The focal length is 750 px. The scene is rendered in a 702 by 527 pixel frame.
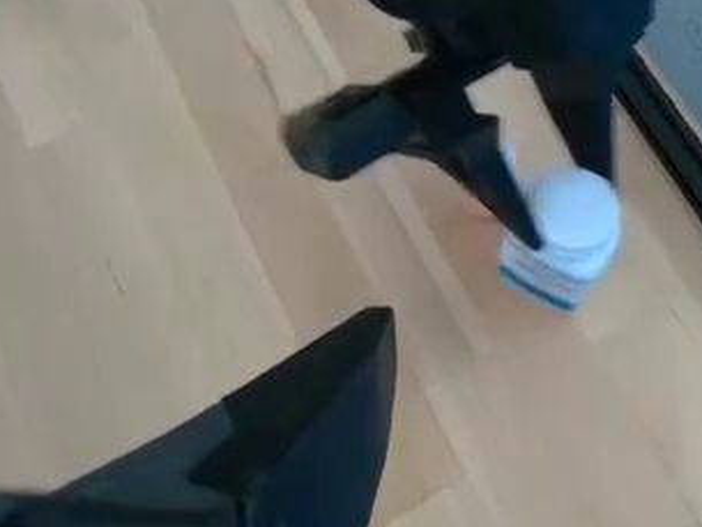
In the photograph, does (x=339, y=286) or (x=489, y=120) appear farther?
(x=339, y=286)

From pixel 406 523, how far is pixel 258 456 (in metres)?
0.34

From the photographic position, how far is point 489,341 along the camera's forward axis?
1.354 ft

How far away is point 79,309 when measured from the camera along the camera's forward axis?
1.453ft

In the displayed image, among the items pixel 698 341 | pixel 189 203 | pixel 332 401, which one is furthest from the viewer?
pixel 189 203

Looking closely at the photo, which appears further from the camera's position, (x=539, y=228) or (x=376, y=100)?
(x=539, y=228)

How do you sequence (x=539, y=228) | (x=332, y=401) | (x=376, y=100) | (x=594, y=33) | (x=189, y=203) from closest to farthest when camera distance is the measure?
(x=332, y=401) < (x=594, y=33) < (x=376, y=100) < (x=539, y=228) < (x=189, y=203)

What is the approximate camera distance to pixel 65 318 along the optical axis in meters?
0.44

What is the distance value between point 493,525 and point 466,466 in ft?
0.11

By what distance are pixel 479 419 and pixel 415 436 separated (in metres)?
0.04

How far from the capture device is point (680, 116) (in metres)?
0.43

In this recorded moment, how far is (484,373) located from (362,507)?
0.31 metres

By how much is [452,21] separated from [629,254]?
21.4cm

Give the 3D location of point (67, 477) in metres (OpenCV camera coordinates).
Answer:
(-0.139, 0.107, 0.414)

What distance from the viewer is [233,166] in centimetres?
46.3

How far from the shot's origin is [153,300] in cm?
44.1

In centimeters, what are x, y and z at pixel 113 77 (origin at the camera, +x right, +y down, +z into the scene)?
(-14.3, -11.6, 49.1)

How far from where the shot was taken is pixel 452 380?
0.41 metres

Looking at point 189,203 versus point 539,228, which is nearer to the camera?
point 539,228

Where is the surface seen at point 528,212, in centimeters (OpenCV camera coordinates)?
(7.6, -2.1, 31.0)

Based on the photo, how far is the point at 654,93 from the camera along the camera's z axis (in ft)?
1.42

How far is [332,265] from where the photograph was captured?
1.433 feet

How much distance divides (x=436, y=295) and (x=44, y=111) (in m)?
0.26
